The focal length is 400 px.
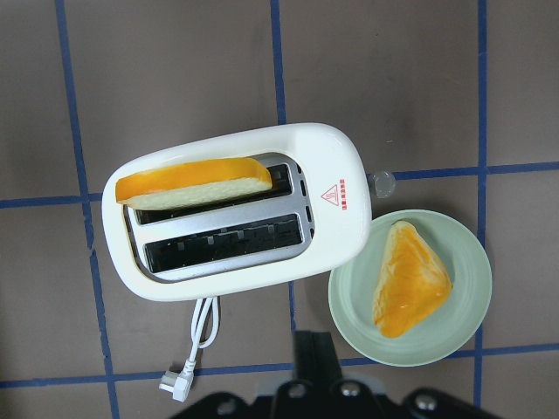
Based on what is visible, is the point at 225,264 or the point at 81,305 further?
the point at 81,305

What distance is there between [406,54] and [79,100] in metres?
0.385

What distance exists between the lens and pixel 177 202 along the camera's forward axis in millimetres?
320

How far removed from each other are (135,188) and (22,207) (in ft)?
1.051

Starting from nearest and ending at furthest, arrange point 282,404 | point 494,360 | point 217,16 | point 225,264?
point 282,404
point 225,264
point 217,16
point 494,360

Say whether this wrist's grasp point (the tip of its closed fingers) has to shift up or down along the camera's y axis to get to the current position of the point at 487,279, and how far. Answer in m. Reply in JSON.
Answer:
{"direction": "down", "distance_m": 0.029}

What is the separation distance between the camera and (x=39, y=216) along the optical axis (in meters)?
0.494

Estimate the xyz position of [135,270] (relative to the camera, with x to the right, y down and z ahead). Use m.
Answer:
(-0.124, 0.053, 0.335)

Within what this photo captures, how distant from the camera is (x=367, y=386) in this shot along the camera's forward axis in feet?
0.383

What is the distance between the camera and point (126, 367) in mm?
530

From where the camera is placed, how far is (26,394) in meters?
0.536

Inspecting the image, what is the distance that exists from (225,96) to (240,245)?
0.200 metres

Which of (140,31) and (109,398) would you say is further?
(109,398)

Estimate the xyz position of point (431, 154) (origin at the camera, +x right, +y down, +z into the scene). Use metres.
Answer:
(0.177, -0.064, 0.489)

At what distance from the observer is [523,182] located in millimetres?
497

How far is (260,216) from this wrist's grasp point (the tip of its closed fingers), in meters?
0.186

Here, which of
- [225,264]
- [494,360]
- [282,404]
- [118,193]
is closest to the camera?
[282,404]

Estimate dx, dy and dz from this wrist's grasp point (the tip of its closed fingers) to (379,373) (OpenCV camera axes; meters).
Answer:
(0.115, 0.161, 0.375)

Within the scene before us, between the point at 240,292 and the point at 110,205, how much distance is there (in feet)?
0.752

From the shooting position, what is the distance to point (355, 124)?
18.98 inches

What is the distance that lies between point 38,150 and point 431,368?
22.29 inches

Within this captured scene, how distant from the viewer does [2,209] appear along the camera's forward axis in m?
0.492

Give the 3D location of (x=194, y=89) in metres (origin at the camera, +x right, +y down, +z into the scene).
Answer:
(-0.106, -0.137, 0.472)

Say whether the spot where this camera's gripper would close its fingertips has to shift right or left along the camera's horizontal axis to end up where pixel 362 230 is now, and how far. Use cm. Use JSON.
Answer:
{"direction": "right", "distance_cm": 5.4}

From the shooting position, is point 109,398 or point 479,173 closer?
point 479,173

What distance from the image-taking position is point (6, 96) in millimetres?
468

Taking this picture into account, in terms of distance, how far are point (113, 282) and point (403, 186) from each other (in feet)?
1.258
